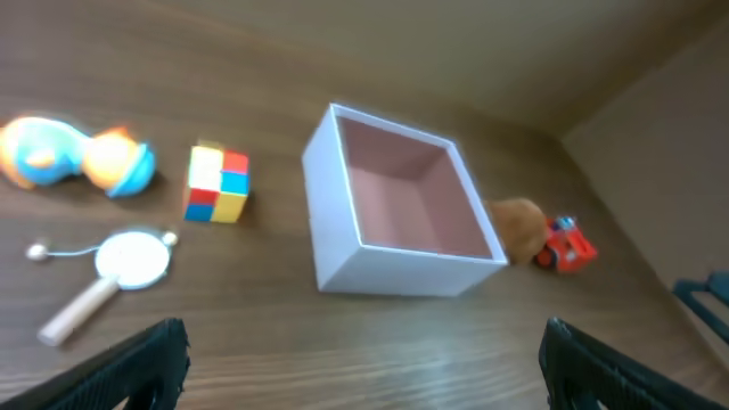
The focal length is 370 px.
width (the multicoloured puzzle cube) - 51 millimeters
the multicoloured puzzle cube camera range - 330 millimeters
